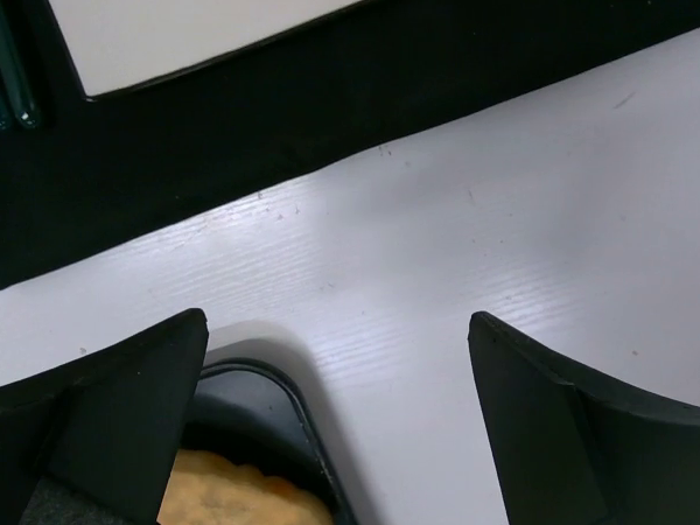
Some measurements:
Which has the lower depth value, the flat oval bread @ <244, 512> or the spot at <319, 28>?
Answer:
The spot at <319, 28>
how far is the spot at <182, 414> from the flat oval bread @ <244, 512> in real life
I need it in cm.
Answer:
17.5 centimetres
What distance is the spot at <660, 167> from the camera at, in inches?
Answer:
9.1 inches
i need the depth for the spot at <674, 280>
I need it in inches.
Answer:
9.8 inches
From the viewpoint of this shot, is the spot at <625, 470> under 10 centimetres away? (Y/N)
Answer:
Y
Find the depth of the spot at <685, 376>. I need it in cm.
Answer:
26.5 centimetres
